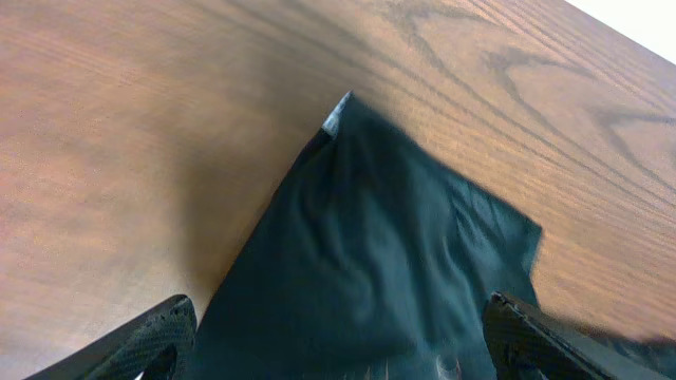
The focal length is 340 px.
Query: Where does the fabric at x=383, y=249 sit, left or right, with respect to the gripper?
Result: The fabric at x=383, y=249? right.
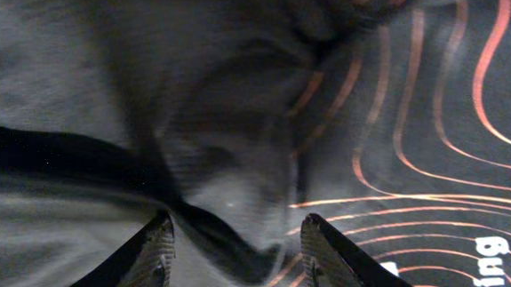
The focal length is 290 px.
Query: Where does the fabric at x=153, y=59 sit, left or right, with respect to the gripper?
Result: The fabric at x=153, y=59? left.
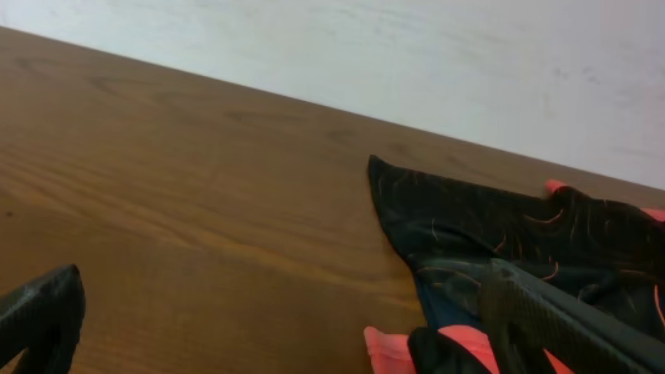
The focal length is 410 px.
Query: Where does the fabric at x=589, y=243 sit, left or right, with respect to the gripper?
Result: The fabric at x=589, y=243? right.
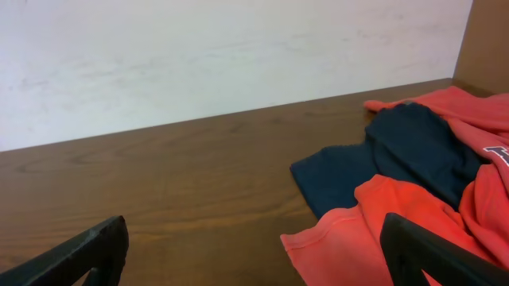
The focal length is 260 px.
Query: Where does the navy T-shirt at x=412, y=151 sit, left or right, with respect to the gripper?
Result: The navy T-shirt at x=412, y=151? right.
